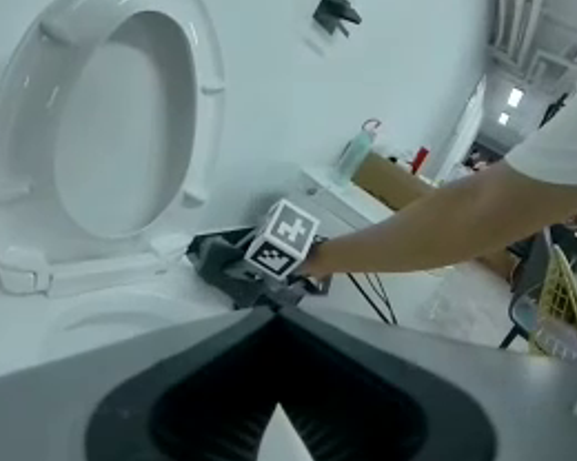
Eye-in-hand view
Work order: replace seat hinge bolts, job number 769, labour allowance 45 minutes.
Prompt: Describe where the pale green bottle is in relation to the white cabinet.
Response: The pale green bottle is on top of the white cabinet.

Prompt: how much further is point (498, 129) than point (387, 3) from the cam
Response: 3147 millimetres

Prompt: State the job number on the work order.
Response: The job number is 769.

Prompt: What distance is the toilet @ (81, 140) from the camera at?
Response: 383 millimetres

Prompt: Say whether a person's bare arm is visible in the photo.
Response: Yes, a person's bare arm reaches in from the right.

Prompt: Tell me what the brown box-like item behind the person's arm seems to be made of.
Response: It seems to be made of cardboard.

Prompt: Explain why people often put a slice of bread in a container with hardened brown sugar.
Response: The sugar absorbs moisture from the bread and becomes soft again.

